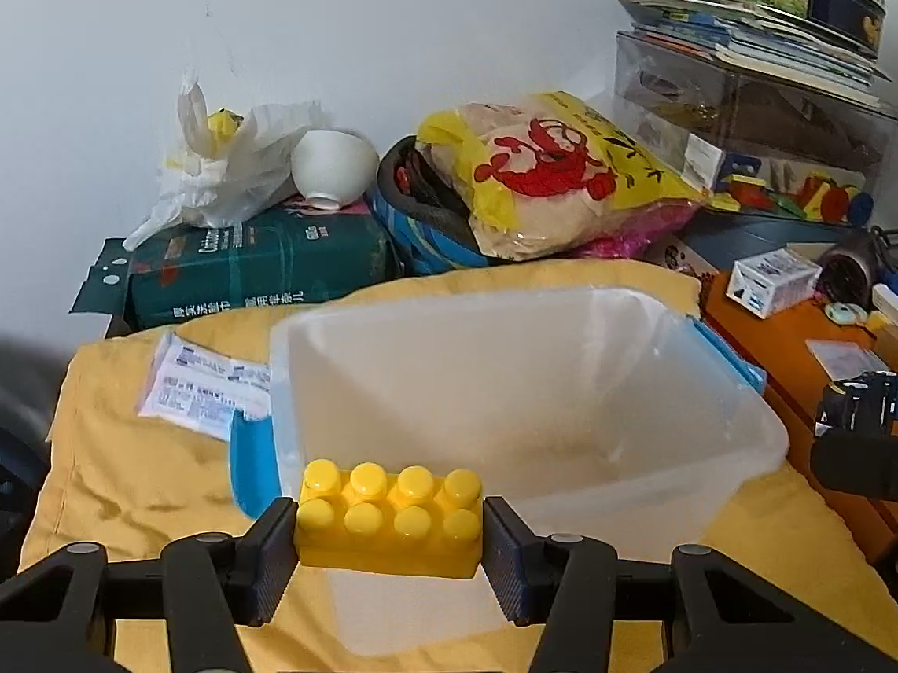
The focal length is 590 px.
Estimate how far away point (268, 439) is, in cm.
33.1
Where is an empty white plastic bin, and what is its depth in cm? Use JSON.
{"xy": [758, 443], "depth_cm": 28.1}
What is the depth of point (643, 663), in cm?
30.6
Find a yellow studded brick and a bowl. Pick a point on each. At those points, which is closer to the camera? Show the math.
Yellow studded brick: pixel (390, 517), depth ≈ 13.8 cm
Bowl: pixel (333, 163), depth ≈ 59.0 cm
Compare the depths: 13.8 < 59.0
Closer to the camera: yellow studded brick
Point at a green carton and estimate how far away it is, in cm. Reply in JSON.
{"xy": [255, 277], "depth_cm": 56.3}
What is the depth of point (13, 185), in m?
0.620
